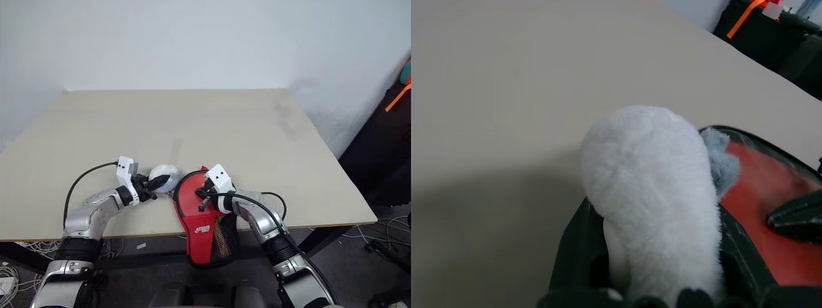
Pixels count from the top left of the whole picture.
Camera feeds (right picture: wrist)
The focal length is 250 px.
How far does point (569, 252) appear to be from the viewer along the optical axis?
0.210 ft

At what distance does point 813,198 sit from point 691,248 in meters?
0.124

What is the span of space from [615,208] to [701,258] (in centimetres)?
2.4

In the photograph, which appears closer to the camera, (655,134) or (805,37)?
(655,134)

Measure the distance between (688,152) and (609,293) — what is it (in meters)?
0.042

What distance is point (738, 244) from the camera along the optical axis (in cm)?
6.6

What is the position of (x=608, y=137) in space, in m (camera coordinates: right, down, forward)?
(-0.002, -0.005, 0.072)

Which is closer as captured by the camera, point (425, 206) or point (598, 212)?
point (598, 212)

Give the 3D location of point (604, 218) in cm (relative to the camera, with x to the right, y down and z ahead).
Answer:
(-0.3, 1.7, 6.9)

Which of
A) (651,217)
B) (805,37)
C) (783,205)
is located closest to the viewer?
(651,217)

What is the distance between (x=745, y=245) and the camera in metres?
0.066

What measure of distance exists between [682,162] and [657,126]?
12 millimetres

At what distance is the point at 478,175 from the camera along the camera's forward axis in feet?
0.395

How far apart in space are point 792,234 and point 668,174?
123 millimetres

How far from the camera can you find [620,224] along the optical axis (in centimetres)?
6.4

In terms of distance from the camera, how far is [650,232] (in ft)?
0.199

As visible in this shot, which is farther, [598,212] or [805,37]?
[805,37]

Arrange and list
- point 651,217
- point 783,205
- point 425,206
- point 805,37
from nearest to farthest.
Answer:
1. point 651,217
2. point 425,206
3. point 783,205
4. point 805,37

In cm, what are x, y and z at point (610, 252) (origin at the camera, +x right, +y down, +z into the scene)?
(-0.1, 2.4, 6.3)

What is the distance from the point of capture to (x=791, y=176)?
198 mm

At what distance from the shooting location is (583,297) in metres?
0.057

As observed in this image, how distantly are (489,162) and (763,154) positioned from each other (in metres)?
0.203

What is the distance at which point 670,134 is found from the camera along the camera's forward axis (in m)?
0.071
